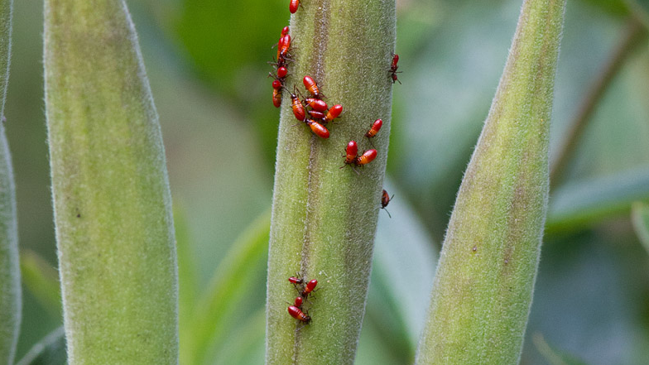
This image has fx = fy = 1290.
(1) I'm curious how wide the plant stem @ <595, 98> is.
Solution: I'd estimate 0.3 centimeters.
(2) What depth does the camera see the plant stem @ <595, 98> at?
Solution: It's 25.6 centimeters away.
